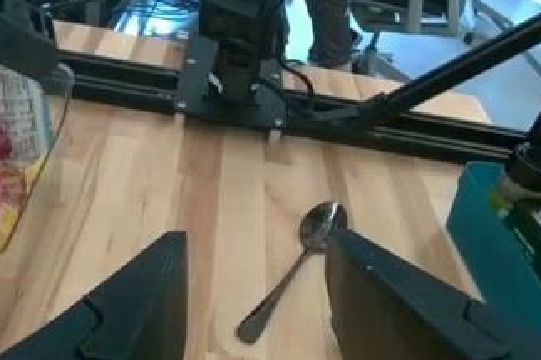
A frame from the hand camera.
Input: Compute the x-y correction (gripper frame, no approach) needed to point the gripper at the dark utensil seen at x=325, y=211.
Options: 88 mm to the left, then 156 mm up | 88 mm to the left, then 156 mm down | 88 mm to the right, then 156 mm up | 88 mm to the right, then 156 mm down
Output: 88 mm to the right, then 156 mm down
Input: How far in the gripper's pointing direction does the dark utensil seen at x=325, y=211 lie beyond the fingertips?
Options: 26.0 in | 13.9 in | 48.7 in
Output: 13.9 in
